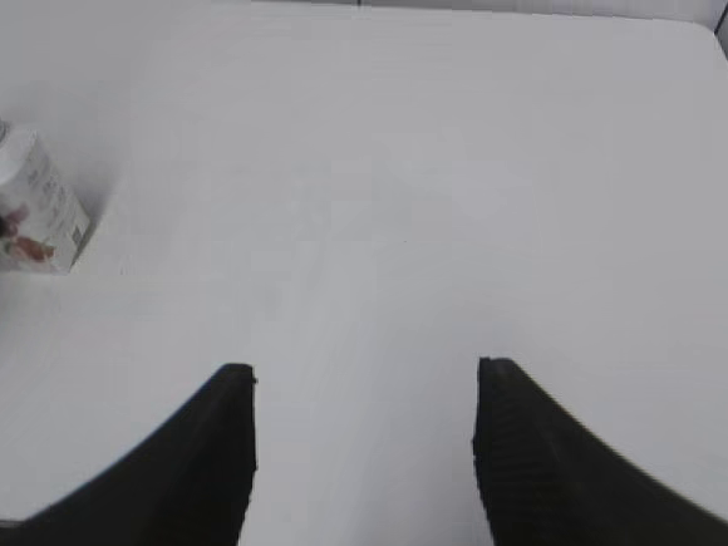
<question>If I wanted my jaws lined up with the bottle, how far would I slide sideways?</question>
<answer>left 21.5 cm</answer>
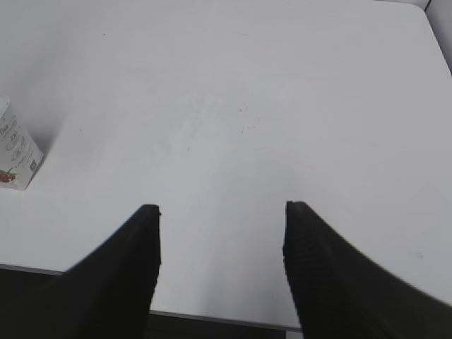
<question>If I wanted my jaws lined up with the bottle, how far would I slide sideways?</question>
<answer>left 21.2 cm</answer>
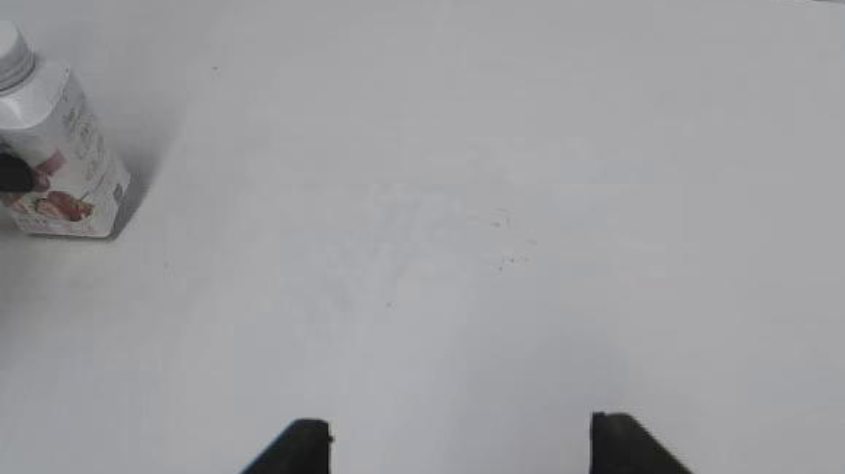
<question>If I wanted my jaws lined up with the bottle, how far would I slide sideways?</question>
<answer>left 20.9 cm</answer>
